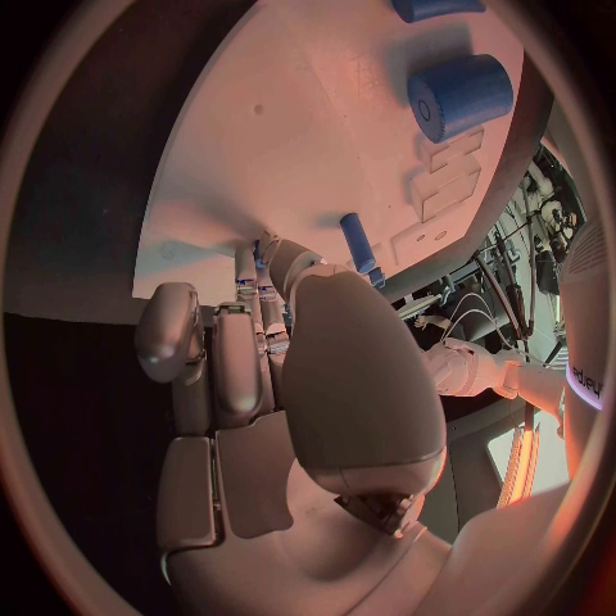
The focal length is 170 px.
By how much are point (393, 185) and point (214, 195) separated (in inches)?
5.43

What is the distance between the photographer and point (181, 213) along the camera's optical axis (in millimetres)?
92

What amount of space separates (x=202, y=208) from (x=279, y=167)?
0.054m

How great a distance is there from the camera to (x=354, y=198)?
0.128 m

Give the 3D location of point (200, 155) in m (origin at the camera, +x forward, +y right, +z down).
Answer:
(0.068, -0.053, -0.063)

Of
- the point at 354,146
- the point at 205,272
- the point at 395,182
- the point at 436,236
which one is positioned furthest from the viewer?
the point at 436,236

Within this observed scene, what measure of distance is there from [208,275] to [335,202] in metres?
0.133

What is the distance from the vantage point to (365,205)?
0.460ft

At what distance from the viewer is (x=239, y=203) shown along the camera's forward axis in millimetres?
104

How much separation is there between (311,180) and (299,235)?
5.1 cm

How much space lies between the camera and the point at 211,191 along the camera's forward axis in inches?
3.49

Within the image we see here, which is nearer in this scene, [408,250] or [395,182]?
[395,182]

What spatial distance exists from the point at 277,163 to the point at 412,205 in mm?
140

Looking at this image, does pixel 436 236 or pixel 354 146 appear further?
pixel 436 236

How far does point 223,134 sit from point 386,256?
235 mm

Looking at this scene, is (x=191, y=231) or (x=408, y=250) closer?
(x=191, y=231)

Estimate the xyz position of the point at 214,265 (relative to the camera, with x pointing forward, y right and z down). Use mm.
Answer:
(151, -84, -32)

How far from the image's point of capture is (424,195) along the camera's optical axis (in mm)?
118

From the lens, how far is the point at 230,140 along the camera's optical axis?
6.8 cm

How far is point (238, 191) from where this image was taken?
96mm

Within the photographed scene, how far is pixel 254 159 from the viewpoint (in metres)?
0.082

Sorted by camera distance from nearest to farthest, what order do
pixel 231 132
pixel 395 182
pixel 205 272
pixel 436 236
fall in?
pixel 231 132 → pixel 395 182 → pixel 205 272 → pixel 436 236

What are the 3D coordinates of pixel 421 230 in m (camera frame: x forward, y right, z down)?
(0.186, 0.150, -0.079)
